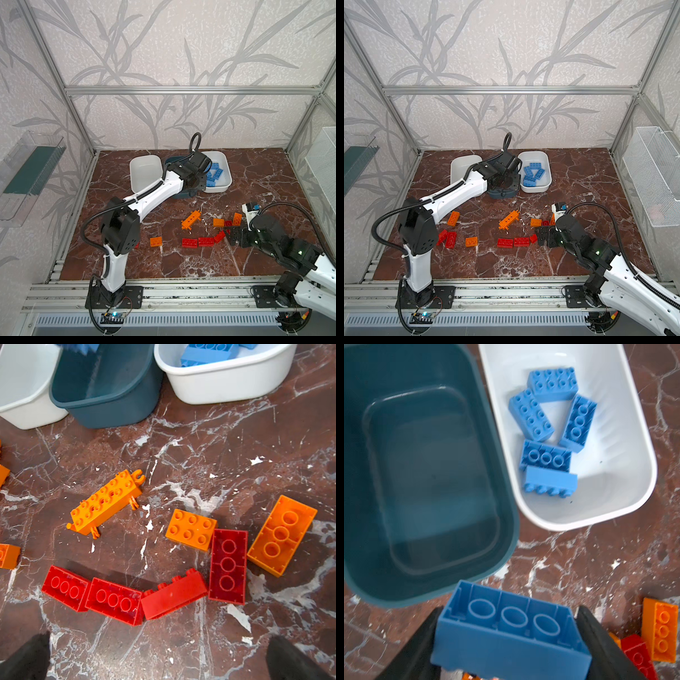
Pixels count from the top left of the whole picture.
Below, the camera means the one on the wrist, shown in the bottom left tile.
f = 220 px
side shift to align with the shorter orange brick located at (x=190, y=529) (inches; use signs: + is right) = 1.6
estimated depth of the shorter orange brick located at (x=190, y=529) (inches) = 9.3
